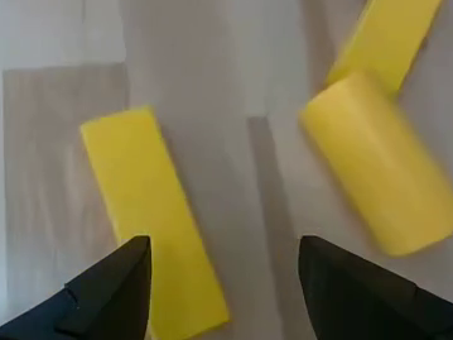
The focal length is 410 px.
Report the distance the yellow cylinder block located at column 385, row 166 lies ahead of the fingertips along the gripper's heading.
About 2.9 cm.
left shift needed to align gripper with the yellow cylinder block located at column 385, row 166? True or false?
False.
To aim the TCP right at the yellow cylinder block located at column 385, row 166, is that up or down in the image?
Up.
